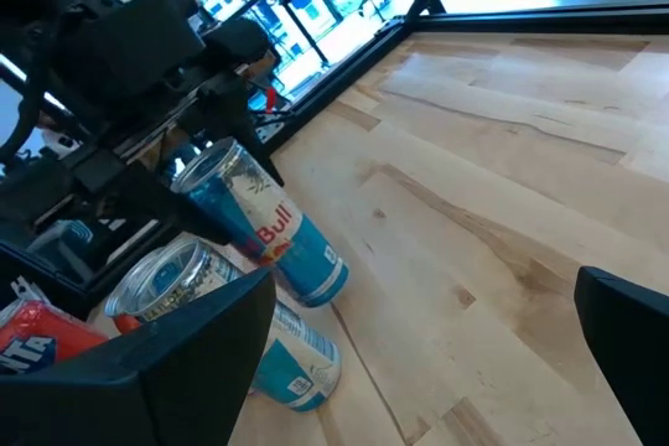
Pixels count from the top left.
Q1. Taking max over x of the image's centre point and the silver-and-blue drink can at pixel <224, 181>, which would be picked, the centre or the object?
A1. the centre

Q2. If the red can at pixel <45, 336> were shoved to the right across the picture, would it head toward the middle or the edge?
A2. the middle

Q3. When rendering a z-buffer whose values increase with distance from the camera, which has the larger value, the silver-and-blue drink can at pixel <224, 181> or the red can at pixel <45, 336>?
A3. the red can

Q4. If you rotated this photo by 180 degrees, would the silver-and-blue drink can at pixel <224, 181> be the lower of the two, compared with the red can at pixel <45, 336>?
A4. yes

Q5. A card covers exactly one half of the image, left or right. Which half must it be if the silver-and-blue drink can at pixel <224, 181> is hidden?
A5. left

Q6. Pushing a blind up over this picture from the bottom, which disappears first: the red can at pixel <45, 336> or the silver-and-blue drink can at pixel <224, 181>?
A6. the red can

